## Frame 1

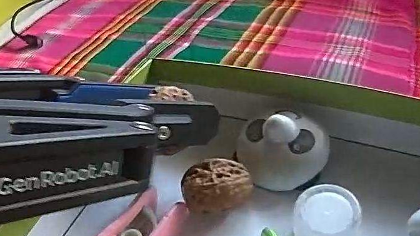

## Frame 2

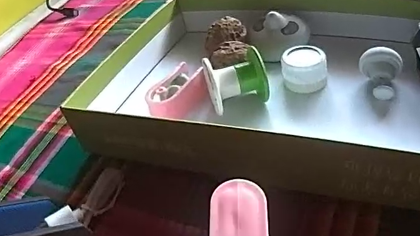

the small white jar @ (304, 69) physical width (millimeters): 27
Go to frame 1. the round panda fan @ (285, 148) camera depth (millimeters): 170
